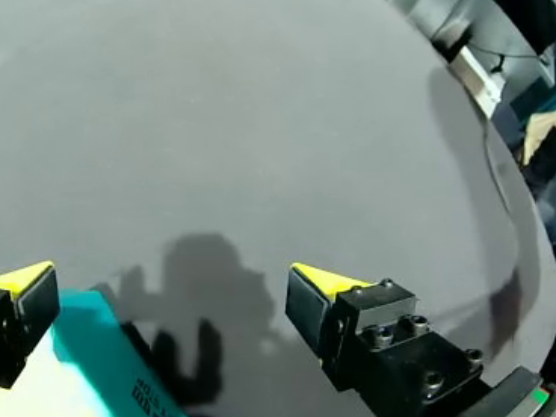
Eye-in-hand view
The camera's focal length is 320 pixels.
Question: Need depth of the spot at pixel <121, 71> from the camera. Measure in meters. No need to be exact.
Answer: 0.30 m

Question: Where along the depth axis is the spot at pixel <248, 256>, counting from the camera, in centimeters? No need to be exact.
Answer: 30 cm

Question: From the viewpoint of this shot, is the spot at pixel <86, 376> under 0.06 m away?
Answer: no

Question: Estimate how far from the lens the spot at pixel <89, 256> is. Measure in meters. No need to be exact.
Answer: 0.26 m

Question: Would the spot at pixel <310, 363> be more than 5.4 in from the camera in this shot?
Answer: yes

